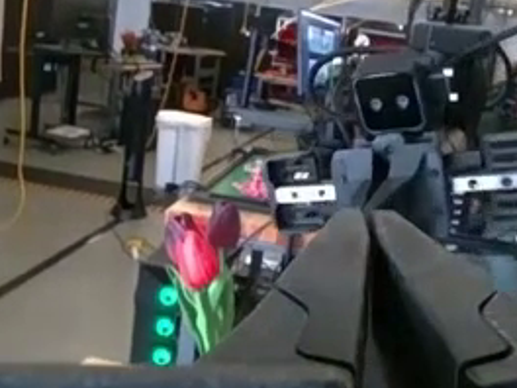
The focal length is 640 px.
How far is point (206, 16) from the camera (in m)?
5.525
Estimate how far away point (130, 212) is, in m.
4.266
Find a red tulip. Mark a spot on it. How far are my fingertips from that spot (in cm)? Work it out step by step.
Where the fingertips would meet: at (372, 243), depth: about 11.0 cm
Red tulip: at (194, 255), depth: about 51.8 cm
Ahead = object depth - fingertip depth = 51.8 - 11.0 = 40.8 cm
Right of the fingertips: about -10.7 cm
Down from the fingertips: about 8.1 cm
Distance = sqrt(ahead^2 + right^2 + down^2) = sqrt(40.8^2 + (-10.7)^2 + 8.1^2) = 43.0 cm
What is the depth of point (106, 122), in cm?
582.7
